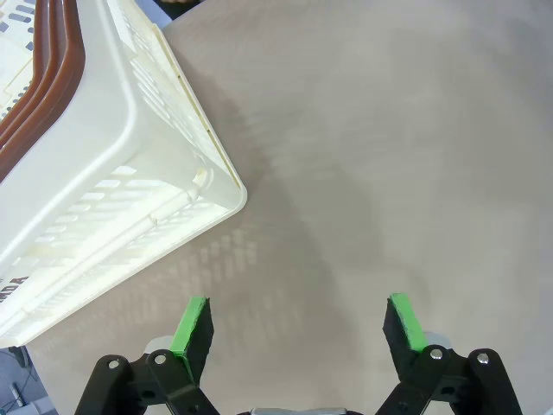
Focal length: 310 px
Query: How far is point (133, 379) from me, looking through this camera?
[A] 0.142 m [B] 0.051 m [C] 0.085 m
Result: C
Query: Could you work out the distance between point (95, 194) and point (133, 379)?
[A] 0.084 m [B] 0.172 m
Result: A
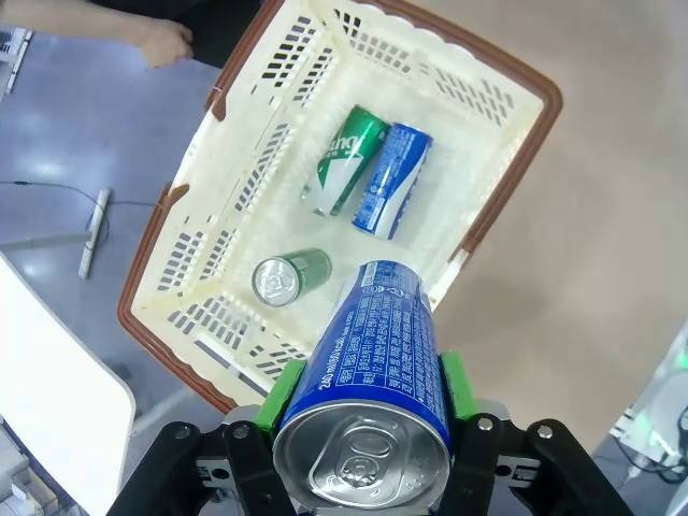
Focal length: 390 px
Query: How far is the Shopping basket at (506, 102) from me, looking through this camera?
[A] 0.305 m [B] 0.176 m
Result: A
Query: Could you work out the distance between the Shopping basket at (506, 102) and point (133, 221)?
[A] 5.145 m [B] 2.990 m [C] 8.853 m [D] 1.738 m
Result: D
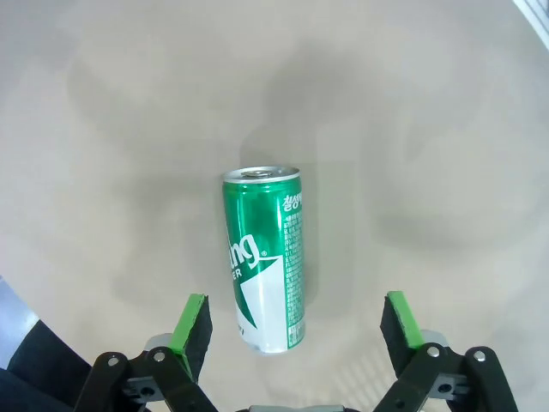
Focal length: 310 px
Query: How far is the green can at (263, 263) from me, looking through this camera?
[A] 0.390 m [B] 0.786 m [C] 0.096 m [D] 0.193 m
Result: D
Query: Could you work out the distance between the green can at (263, 263) and point (471, 133)?
[A] 0.088 m [B] 0.188 m
Result: B
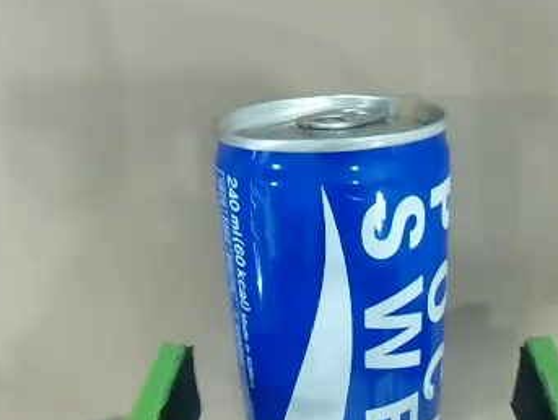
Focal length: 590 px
Query: How far is the blue Pocari Sweat can at (340, 324) from me, looking through this camera?
[A] 0.116 m [B] 0.067 m
Result: A
Query: Could you work out the distance between the blue Pocari Sweat can at (340, 324) and point (114, 365)?
[A] 0.108 m [B] 0.049 m [C] 0.519 m [D] 0.237 m
Result: A
